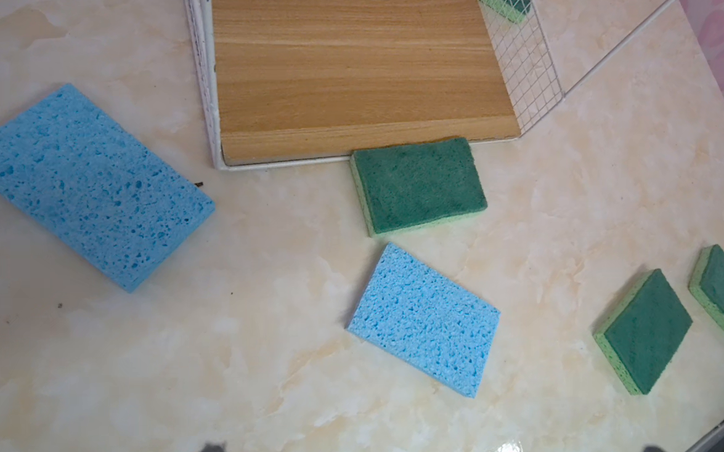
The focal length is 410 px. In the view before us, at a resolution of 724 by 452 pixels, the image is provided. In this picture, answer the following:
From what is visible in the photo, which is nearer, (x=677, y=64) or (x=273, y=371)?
(x=273, y=371)

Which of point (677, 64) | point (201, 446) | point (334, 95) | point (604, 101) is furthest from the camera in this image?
point (677, 64)

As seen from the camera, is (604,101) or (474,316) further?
(604,101)

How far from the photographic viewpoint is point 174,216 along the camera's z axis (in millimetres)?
312

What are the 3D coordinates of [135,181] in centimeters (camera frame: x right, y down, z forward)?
(-14.9, -2.8, 31.2)

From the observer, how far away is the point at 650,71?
1.763 ft

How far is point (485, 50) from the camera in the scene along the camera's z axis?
438 mm

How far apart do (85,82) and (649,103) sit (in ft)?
2.037

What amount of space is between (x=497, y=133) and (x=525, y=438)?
0.895ft

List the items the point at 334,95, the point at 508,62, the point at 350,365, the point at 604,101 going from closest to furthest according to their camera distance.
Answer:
1. the point at 350,365
2. the point at 334,95
3. the point at 508,62
4. the point at 604,101

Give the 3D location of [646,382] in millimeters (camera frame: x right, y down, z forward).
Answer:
(281, 145, 365)

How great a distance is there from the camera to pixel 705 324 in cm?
43.1

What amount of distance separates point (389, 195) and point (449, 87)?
0.138 metres

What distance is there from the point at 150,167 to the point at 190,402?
0.499 feet

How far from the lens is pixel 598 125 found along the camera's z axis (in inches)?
18.69

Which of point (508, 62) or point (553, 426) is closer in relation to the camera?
point (553, 426)

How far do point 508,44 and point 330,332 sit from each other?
1.213 ft

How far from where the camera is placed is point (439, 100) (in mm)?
403

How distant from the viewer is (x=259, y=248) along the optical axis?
33.4 cm

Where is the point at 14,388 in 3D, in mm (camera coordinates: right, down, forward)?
(-197, 89, 277)

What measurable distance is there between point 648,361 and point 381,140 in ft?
1.096

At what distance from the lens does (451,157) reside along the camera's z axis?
1.244 ft

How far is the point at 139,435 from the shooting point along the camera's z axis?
0.283 metres
